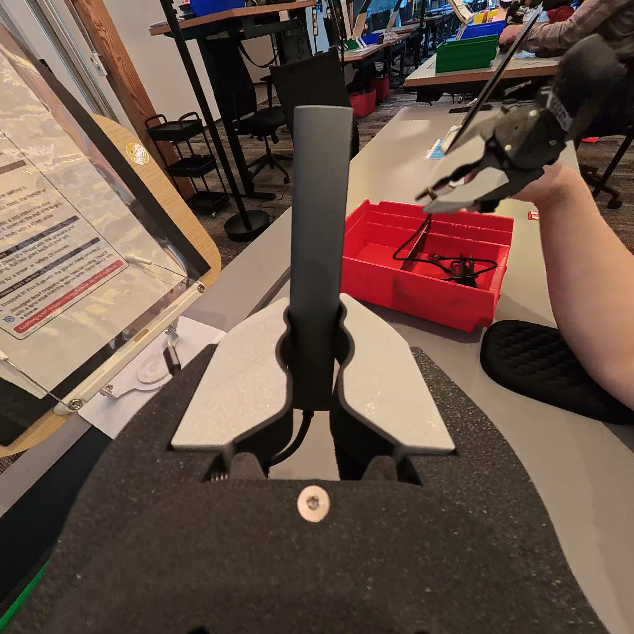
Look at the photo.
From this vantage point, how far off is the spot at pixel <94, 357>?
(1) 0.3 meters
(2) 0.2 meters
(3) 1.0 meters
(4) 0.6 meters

(1) 0.3 meters

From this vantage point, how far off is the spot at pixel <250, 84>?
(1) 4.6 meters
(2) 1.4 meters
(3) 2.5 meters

(3) 2.5 meters

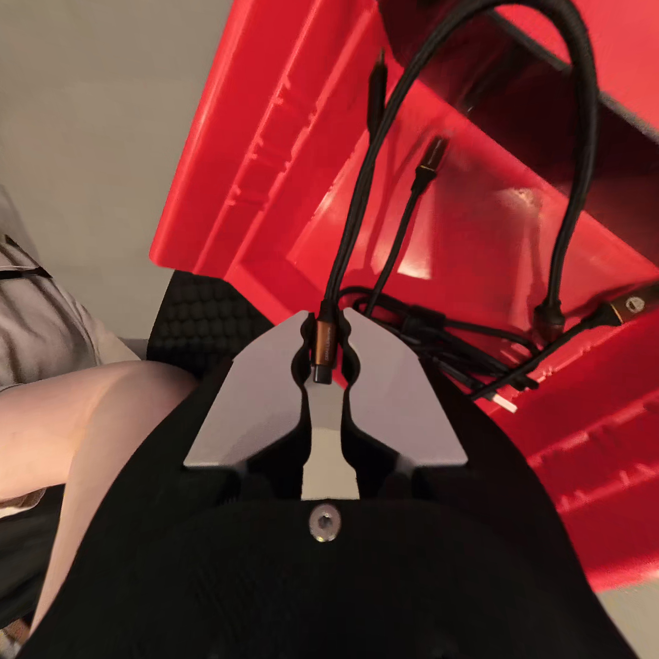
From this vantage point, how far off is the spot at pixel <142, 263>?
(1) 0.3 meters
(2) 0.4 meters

(1) 0.3 meters

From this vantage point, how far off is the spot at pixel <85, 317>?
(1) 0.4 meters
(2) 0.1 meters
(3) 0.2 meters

(1) 0.4 meters

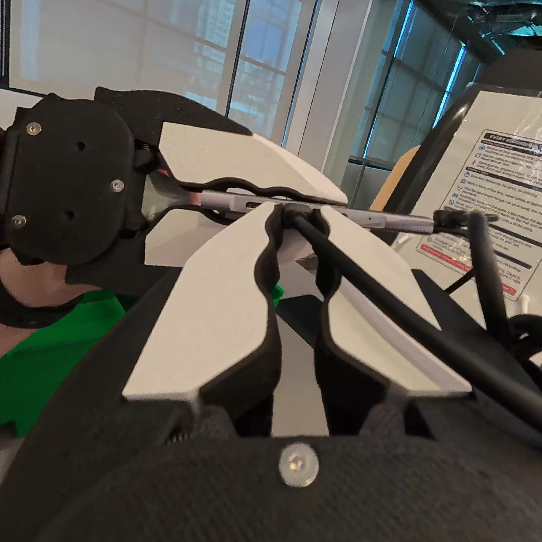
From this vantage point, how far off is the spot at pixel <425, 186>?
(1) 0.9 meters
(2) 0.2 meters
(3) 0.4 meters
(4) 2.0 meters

(3) 0.4 meters

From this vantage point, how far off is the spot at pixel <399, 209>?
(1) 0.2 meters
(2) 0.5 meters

(2) 0.5 meters

